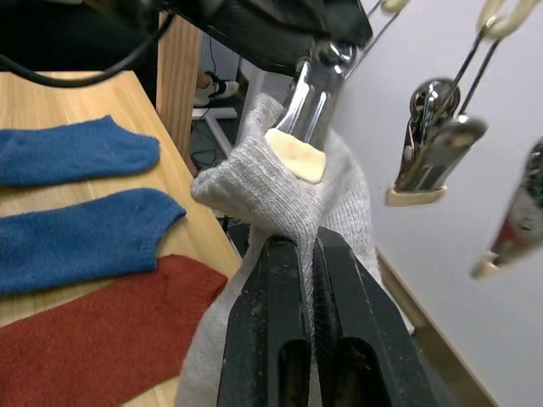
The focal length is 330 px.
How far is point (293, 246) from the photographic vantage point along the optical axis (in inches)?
3.14

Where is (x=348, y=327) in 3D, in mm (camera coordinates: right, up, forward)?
(14, -23, 61)

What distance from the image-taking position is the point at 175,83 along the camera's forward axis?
427 millimetres

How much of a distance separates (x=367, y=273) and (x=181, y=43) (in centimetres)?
40.0

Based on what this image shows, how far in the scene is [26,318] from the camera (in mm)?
233

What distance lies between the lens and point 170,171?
1.265ft

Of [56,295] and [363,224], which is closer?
[363,224]

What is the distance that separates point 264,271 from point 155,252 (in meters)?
0.25

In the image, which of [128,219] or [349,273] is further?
[128,219]

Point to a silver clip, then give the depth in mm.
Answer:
(310,93), 113 mm

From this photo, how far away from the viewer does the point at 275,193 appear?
8.4 centimetres

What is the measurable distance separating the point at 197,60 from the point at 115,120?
12.8cm

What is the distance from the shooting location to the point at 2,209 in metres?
0.30

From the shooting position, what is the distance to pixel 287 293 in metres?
0.07

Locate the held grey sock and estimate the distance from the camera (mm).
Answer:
(279,198), 84 mm

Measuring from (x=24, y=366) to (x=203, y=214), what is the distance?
0.19 meters

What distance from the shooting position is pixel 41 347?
225mm

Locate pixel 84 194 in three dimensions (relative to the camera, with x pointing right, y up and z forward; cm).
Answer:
(-19.1, 0.7, 33.4)

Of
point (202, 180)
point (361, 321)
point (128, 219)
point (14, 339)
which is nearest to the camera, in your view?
point (361, 321)
